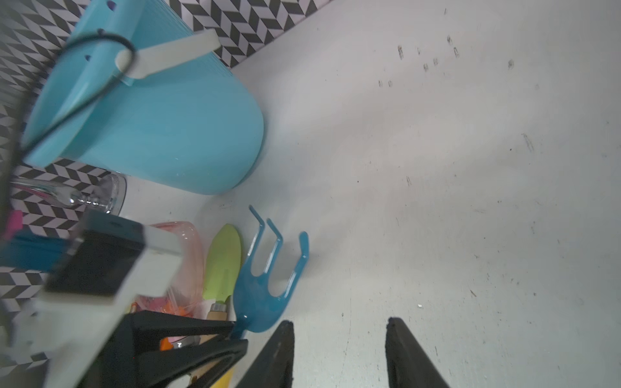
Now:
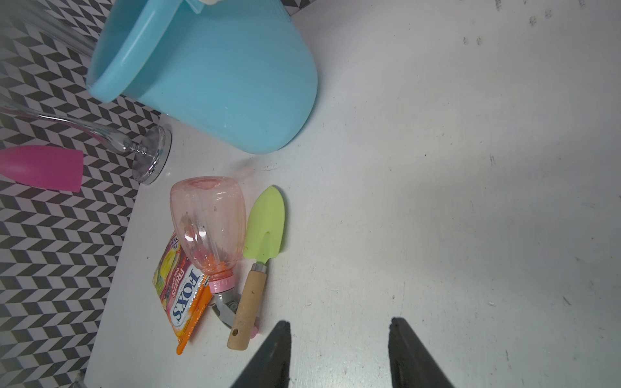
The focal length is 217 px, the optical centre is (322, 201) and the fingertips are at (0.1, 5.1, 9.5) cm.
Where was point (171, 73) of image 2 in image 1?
[111, 135]
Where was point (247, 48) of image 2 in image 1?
[186, 105]
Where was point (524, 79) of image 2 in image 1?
[425, 112]
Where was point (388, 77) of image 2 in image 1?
[323, 115]
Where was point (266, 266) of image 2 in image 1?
[226, 305]
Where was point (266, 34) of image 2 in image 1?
[205, 91]
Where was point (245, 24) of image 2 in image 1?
[182, 87]
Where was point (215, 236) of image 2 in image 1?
[171, 281]
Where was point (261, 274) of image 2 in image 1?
[221, 313]
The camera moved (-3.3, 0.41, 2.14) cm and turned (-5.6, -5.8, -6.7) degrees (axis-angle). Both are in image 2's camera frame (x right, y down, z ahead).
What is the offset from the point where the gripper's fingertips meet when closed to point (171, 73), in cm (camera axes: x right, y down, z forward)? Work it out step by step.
In image 1: (111, 135)
Lens distortion: small, but non-square pixels can throw off triangulation
Depth by eye ≈ 17.9 cm
Right of the camera ≈ -12.5 cm
Down from the camera ≈ -9.8 cm
From the fingertips = (right, down, depth) - fingertips = (-12.5, -9.8, 17.9) - (0.1, 5.1, 9.5) = (-12.6, -14.9, 8.4) cm
If I closed now, would that point be between the fingertips? no
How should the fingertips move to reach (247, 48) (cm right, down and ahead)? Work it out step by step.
In image 1: (186, 105)
Lens distortion: small
Without the rotation = (186, 105) rotated by (5.6, 5.8, 6.7) degrees = (222, 70)
Shift in x = 222 - 247 = -25 px
Pixels from centre = 222 - 322 = -100 px
Depth = (focal length * move right - pixels from centre * move ahead) / shift = (217 * (-3.3) - (-100) * 2.14) / (-25) = (-716.1 - (-214)) / (-25) = -502.1 / (-25) = 20.1 cm
Right of the camera ≈ -7.0 cm
Down from the camera ≈ -13.3 cm
From the fingertips = (right, down, depth) - fingertips = (-7.0, -13.3, 20.1) - (0.1, 5.1, 9.5) = (-7.1, -18.4, 10.6) cm
If I closed now, would that point be between the fingertips? no
